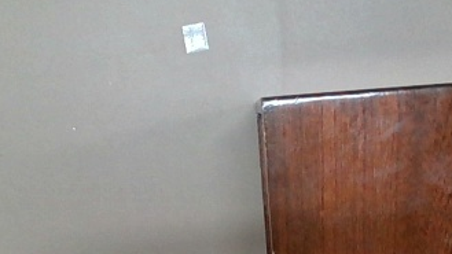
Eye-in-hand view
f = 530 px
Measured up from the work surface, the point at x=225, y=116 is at 0.0 centimeters.
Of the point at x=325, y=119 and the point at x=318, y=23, the point at x=325, y=119 is higher.
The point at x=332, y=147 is 21.0 centimeters above the work surface.
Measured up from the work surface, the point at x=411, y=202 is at 21.0 centimeters.
